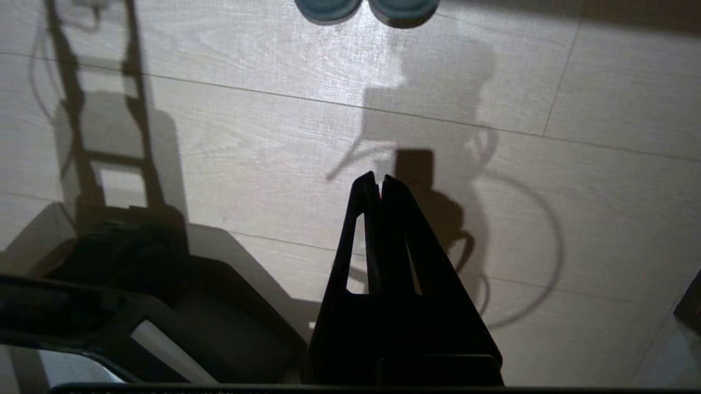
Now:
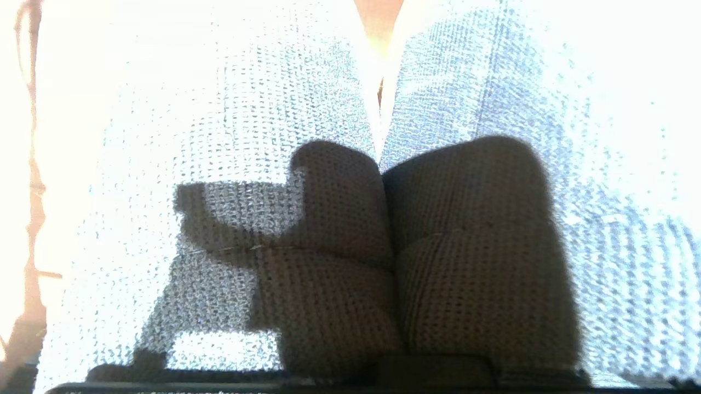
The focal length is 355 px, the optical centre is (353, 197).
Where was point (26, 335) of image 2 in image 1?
[88, 213]
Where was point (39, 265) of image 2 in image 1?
[85, 143]
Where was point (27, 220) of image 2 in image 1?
[64, 96]
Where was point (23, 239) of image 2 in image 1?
[65, 117]
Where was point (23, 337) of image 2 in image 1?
[86, 214]
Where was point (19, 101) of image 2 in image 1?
out of view
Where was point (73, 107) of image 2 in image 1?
out of view
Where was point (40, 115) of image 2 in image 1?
out of view
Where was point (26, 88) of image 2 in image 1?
out of view
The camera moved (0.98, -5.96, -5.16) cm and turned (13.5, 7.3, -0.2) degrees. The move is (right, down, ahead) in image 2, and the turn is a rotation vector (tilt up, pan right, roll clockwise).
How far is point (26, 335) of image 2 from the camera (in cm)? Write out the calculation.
Same point in image 1: (88, 213)
Lens distortion: small
Corrected for the turn = (88, 213) rotated by (-13.5, -7.3, 0.2) degrees = (-5, 305)
Shift in x = -5 − 26 = -31 px
Pixels from centre = -5 − 353 = -358 px
Depth = (focal length × move right − pixels from centre × move ahead) / shift = (355 × 0.98 − (-358) × (-5.16)) / (-31) = (347.9 − 1847.28) / (-31) = -1499.38 / (-31) = 48.4 cm
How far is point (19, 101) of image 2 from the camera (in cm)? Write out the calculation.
Same point in image 1: out of view, so can't triangulate
Estimated depth ≈ 45.3 cm
